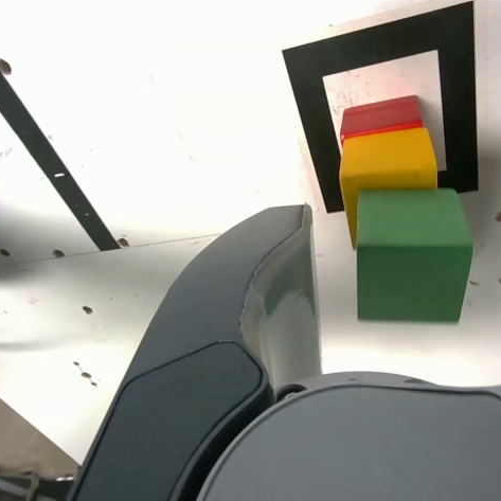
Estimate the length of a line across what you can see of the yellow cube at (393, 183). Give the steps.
Real span: about 3.9 cm
Endpoints: (343, 194), (436, 175)
Span in the image = sqrt((436 - 343)^2 + (194 - 175)^2) = 95 px
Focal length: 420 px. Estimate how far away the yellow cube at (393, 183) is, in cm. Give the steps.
Distance = focal length * real span / span in the image = 420 * 3.9 / 95 = 17.2 cm
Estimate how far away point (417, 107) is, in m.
0.212
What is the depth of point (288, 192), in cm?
27.6
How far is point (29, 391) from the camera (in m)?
0.495
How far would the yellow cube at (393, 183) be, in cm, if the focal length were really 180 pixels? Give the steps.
Distance = focal length * real span / span in the image = 180 * 3.9 / 95 = 7.4 cm
